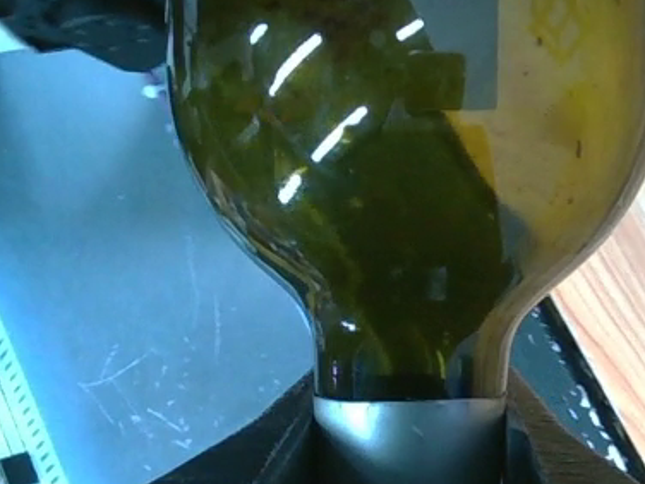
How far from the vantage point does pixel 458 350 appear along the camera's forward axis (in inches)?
3.77

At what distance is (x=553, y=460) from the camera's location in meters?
0.087

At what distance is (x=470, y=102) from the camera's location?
8.2cm

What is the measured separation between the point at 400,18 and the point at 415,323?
0.037 m

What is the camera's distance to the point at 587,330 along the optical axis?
29.2 cm

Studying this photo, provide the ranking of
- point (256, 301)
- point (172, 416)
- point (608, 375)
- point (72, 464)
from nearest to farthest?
point (608, 375) → point (256, 301) → point (172, 416) → point (72, 464)

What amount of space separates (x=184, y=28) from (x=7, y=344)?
64.3cm

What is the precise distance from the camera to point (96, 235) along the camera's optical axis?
55.7cm

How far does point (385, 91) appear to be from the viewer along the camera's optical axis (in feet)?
0.271

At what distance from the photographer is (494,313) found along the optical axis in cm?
9.2

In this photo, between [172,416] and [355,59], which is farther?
[172,416]

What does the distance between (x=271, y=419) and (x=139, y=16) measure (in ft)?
0.745

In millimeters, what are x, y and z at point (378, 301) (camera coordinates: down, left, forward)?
(7, -7, 91)

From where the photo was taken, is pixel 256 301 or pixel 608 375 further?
pixel 256 301

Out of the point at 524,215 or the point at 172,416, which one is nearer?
the point at 524,215

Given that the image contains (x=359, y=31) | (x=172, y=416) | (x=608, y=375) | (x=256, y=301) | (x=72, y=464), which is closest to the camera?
(x=359, y=31)

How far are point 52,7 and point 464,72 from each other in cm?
24.5

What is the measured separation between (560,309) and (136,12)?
20.4cm

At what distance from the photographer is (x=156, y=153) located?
493mm

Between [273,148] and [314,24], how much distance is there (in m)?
0.015

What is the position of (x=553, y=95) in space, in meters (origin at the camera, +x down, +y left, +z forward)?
(-0.017, -0.026, 0.081)

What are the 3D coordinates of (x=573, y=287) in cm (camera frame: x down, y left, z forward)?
(1.9, -10.5, 29.5)

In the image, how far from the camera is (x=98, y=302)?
0.565 m
